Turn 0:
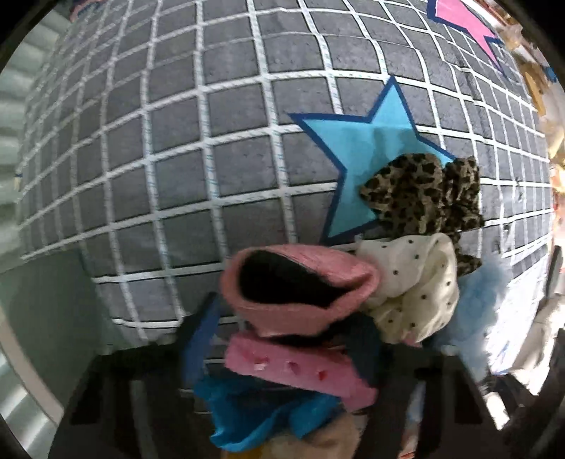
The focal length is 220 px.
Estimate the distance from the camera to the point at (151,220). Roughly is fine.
10 centimeters, roughly.
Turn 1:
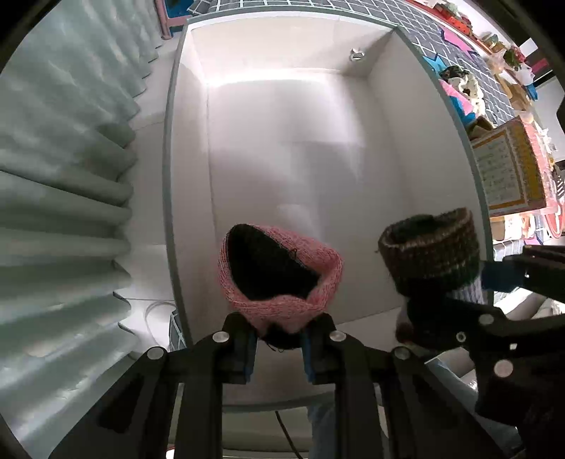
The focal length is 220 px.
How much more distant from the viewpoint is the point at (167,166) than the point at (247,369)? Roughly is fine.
About 2 centimeters further away.
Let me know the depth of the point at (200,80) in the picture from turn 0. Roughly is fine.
The depth is 9 centimeters.
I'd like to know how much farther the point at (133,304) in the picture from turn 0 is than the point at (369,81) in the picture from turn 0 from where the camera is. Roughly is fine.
2 centimeters, approximately.
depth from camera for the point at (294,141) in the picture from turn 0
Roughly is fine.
That's 10 centimeters.
